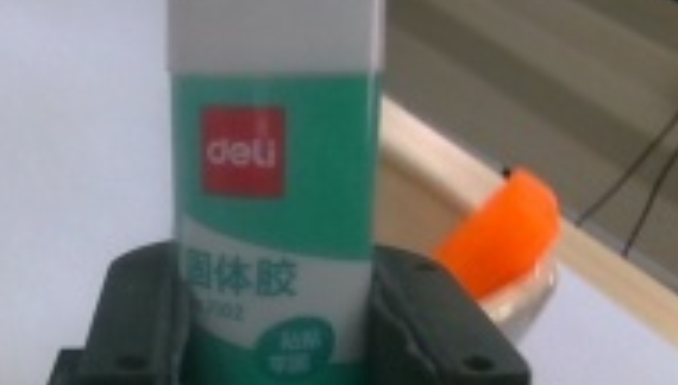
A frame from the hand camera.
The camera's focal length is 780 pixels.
The glue stick @ 276,155 is at a depth of 8.6 cm.
The 3D distance between point 55,122 and the glue stick @ 276,155 comes to 33.1 cm.
Given point 494,51 and point 55,122, the farther one from the lens is point 494,51.
Relative to the camera, point 412,30 sits at a depth of 170.0 cm.
Point 347,133 is at a depth of 8.9 cm.
Looking through the camera, point 490,240 is about 20.1 cm away.
